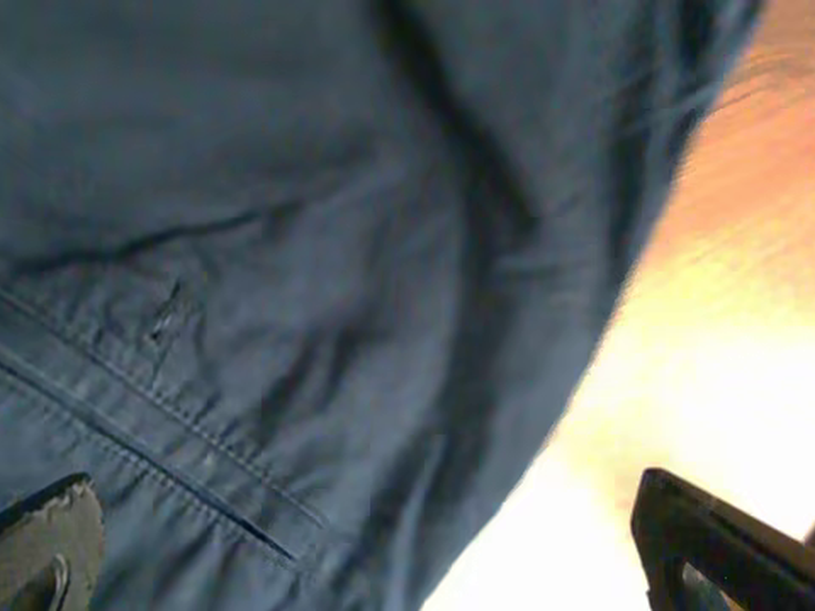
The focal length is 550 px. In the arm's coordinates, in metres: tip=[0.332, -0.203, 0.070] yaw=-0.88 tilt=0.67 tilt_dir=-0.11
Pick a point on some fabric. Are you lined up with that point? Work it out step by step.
Fabric: at (240, 229)
Spot straight below the gripper: (230, 411)
Offset right in the picture ~ 0.002 m
Offset up in the picture ~ 0.056 m
Picture right, in the arm's axes = (cos(yaw), sin(yaw)) = (cos(-0.88), sin(-0.88)) = (0.637, -0.771)
Picture up, in the arm's axes = (-sin(yaw), cos(yaw)) = (0.771, 0.637)
Move = offset right * picture right + offset up * picture up = 0.002 * (0.637, -0.771) + 0.056 * (0.771, 0.637) = (0.044, 0.034) m
Target = tip + move = (0.332, -0.203) + (0.044, 0.034) = (0.376, -0.169) m
Distance to move = sqrt(0.044**2 + 0.034**2) = 0.056 m
Lined up (within 0.02 m)? 0.056 >= 0.02, so no
